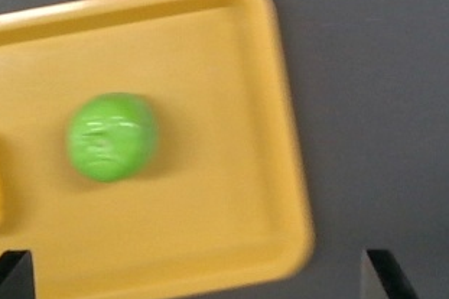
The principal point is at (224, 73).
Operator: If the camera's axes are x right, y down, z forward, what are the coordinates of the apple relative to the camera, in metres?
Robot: [-0.085, 0.051, 0.435]
